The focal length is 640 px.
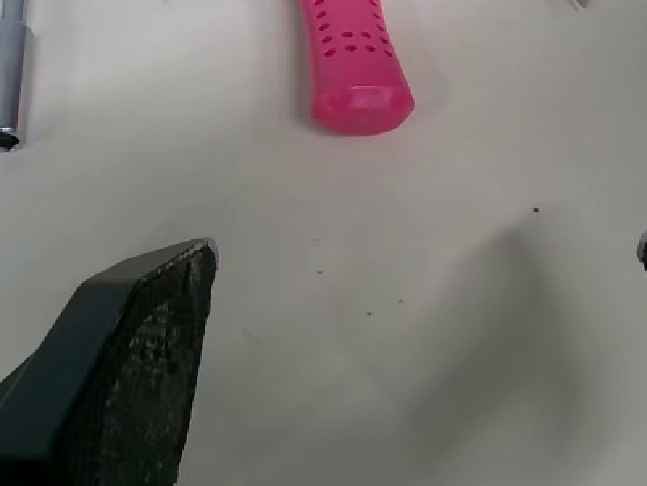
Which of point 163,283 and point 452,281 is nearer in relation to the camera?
point 163,283

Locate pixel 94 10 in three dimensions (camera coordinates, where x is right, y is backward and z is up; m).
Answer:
(-0.055, -0.153, 0.056)

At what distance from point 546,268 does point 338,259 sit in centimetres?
4.1

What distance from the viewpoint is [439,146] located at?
0.441 feet

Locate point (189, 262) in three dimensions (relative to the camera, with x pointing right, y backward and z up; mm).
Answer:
(-19, -94, -3)

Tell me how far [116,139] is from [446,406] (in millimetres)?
86

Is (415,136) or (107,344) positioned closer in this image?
(107,344)

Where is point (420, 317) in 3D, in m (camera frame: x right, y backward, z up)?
(0.018, -0.119, -0.014)

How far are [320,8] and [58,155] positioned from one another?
0.210ft

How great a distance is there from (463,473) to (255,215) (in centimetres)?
6.1

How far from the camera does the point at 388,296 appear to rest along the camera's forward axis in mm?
121

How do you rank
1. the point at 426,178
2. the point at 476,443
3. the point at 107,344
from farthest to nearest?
the point at 426,178, the point at 476,443, the point at 107,344

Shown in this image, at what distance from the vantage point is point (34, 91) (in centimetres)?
14.2

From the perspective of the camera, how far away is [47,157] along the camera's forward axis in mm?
134

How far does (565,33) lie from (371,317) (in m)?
0.087

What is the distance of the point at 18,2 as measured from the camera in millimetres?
148

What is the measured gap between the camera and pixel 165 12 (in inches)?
6.03

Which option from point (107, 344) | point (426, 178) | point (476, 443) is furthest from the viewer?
point (426, 178)

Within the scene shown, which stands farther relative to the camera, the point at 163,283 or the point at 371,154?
the point at 371,154

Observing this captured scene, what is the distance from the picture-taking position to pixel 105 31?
15.0 cm

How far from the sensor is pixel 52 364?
0.214 feet

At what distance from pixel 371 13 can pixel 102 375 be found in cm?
10.2

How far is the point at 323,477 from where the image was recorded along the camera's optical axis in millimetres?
108
